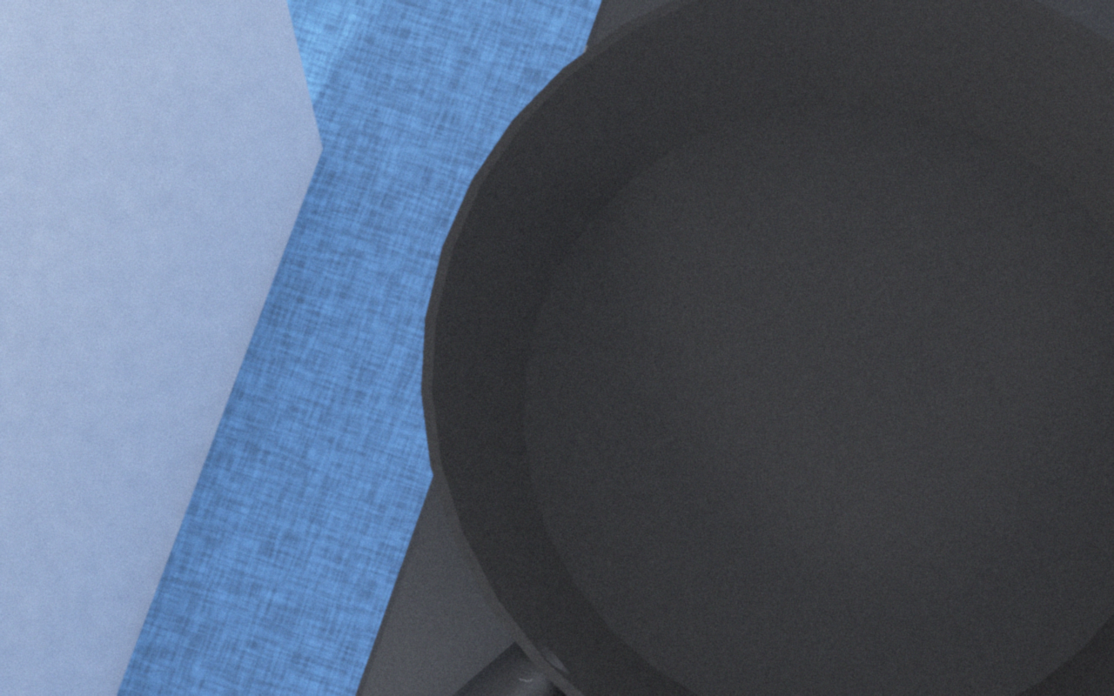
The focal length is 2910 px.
quick q: the point at (489, 2) farther from cam than the point at (1091, 551)? Yes or no?
Yes
how far away is the point at (1075, 252) from the camera in this shot
Measure in inches. Leave out the unit.
33.1
Is the camera more than 10 inches away from the point at (540, 671)? Yes or no?
Yes
What is the direct line distance between the point at (1091, 551) and the point at (540, 671)? Measure in inches. Leave out the unit.
6.5
I'd like to know the distance between the point at (486, 147) and the point at (104, 77). Measure in inches. Leave out the unit.
20.0
delta depth the point at (486, 147) vs the point at (871, 63)? Measure in inches. Leave out the unit.
32.9
Check: the point at (104, 77) nearer than 19 inches to camera? Yes or no?
No
